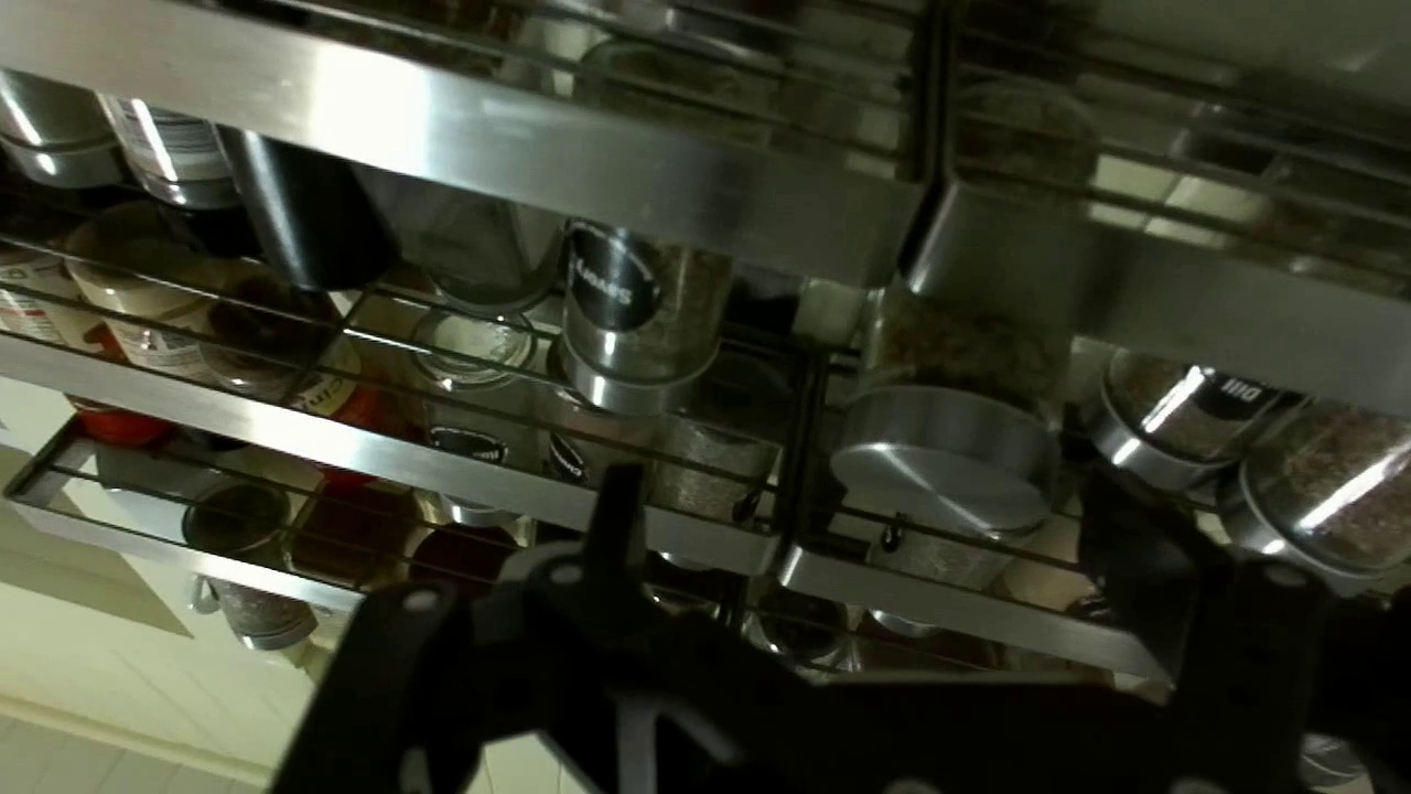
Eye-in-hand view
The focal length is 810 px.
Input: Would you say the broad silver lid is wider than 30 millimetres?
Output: yes
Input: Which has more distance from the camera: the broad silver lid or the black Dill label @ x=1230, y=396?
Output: the black Dill label
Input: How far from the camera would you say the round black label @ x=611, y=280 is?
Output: 186 millimetres
